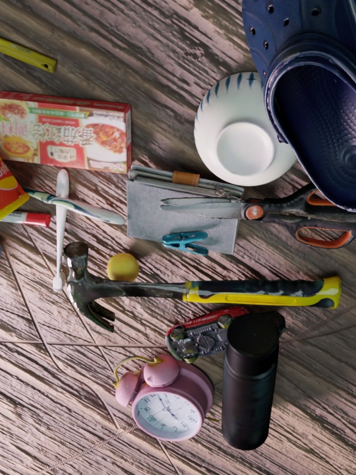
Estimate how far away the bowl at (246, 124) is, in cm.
61.2
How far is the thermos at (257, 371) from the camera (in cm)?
76.9
